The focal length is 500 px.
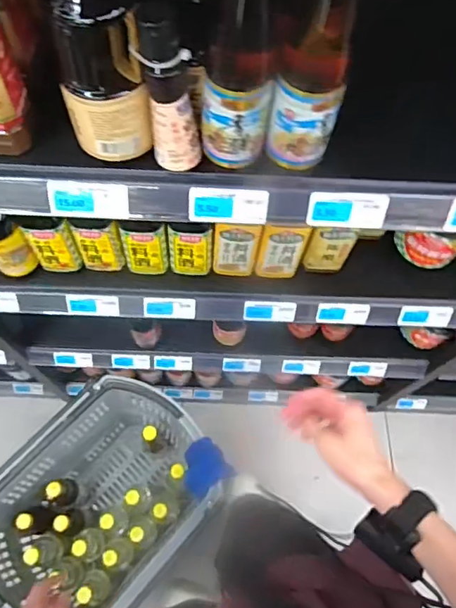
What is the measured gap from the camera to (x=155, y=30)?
36.5 centimetres

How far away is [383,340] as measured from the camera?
115.4 centimetres

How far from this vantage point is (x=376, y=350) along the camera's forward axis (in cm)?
117.4

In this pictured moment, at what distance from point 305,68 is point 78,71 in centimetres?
18.6

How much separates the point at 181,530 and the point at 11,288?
616mm

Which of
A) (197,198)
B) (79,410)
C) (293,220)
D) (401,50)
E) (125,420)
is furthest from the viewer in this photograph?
(125,420)

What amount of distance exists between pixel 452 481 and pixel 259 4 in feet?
5.89

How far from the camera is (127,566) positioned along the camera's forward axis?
1.23 m

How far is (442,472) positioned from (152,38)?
70.75 inches

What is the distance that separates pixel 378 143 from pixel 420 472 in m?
1.36

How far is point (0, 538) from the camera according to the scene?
1102 mm

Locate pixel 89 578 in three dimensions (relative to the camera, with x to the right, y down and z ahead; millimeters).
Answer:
(-326, 640, 1224)

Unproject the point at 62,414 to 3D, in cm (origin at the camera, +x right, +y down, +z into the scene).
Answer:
(-35.9, 23.9, 110.8)

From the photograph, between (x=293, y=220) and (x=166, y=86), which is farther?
(x=293, y=220)

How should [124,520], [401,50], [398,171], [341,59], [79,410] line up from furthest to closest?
[124,520], [79,410], [398,171], [401,50], [341,59]

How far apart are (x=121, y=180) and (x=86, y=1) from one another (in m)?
0.18

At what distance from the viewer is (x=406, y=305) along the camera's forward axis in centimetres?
82.3

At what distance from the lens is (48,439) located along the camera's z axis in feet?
3.62

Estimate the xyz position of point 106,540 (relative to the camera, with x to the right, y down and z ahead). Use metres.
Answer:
(-0.285, 0.549, 1.213)

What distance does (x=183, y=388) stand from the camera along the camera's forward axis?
4.683ft

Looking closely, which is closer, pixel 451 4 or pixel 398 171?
pixel 451 4

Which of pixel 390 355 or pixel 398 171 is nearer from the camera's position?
pixel 398 171

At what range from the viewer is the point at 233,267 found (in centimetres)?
76.1
